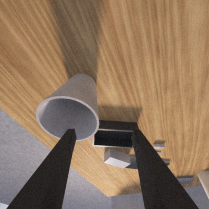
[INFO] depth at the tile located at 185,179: 18.4 inches
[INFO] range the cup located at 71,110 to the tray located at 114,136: 6.5 inches
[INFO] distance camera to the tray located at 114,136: 12.3 inches
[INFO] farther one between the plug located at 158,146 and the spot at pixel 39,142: The spot at pixel 39,142
